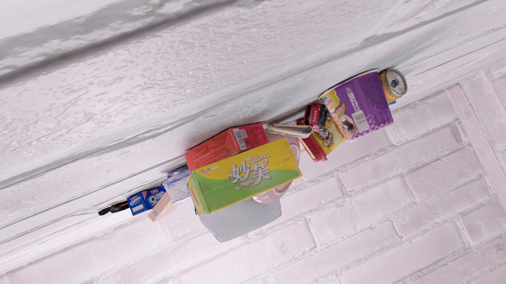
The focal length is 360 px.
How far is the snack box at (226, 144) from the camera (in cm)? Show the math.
Opposite edges: (185, 160), (264, 129)
Actual size ≈ 15.1 cm
Apparent size = √((264 − 185)² + (160 − 129)²) = 85 px
Depth = focal length × actual size ÷ apparent size = 360 × 15.1 ÷ 85 = 64.0 cm
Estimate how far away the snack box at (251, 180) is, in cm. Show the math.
Opposite edges: (191, 196), (295, 157)
Actual size ≈ 19.2 cm
Apparent size = √((295 − 191)² + (196 − 157)²) = 111 px
Depth = focal length × actual size ÷ apparent size = 360 × 19.2 ÷ 111 = 62.3 cm
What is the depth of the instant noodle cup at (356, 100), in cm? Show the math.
Opposite edges: (319, 99), (378, 72)
Actual size ≈ 11.3 cm
Apparent size = √((378 − 319)² + (99 − 72)²) = 65 px
Depth = focal length × actual size ÷ apparent size = 360 × 11.3 ÷ 65 = 62.6 cm
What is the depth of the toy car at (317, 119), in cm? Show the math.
Opposite edges: (316, 103), (316, 131)
Actual size ≈ 5.7 cm
Apparent size = 131 − 103 = 28 px
Depth = focal length × actual size ÷ apparent size = 360 × 5.7 ÷ 28 = 73.3 cm
